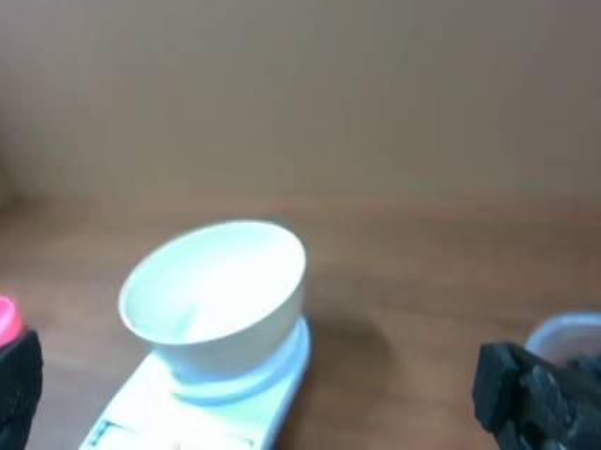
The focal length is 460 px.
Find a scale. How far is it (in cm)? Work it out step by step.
Location: (168, 413)
Edges: (92, 429), (300, 379)
Span in pixels = √((300 − 92)² + (429 − 379)²) = 214 px
Real span ≈ 18.2 cm
Depth = focal length × real span ÷ span in pixels = 460 × 18.2 ÷ 214 = 39.1 cm
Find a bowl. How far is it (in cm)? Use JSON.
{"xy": [209, 303], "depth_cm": 47.3}
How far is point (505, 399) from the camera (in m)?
0.087
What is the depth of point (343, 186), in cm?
69.0
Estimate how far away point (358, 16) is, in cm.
55.8
